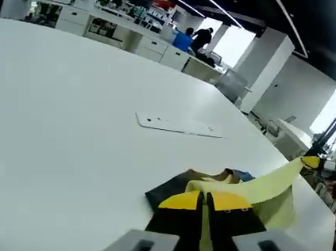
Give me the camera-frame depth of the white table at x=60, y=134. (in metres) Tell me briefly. 0.24 m or so.
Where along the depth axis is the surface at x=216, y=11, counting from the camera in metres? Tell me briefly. Somewhere near 4.88 m.
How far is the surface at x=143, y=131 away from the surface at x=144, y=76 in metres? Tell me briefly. It comes to 0.34 m.
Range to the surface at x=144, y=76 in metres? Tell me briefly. About 0.64 m from the camera.
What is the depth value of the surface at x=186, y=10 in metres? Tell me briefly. I'd say 5.44 m.
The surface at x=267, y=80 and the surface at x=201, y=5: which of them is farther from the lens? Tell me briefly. Farther: the surface at x=201, y=5
